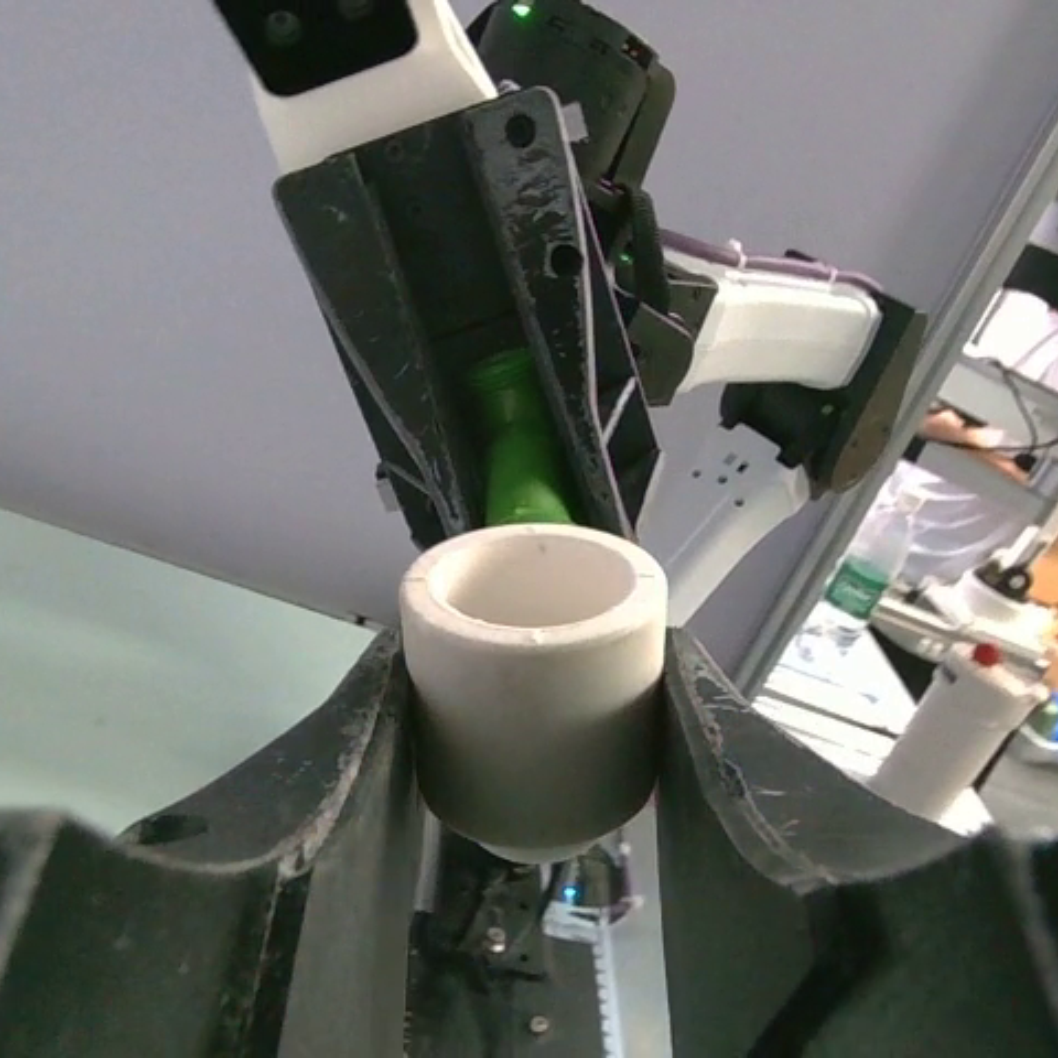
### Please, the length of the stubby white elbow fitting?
4.4 centimeters

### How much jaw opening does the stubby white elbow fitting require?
2.8 centimeters

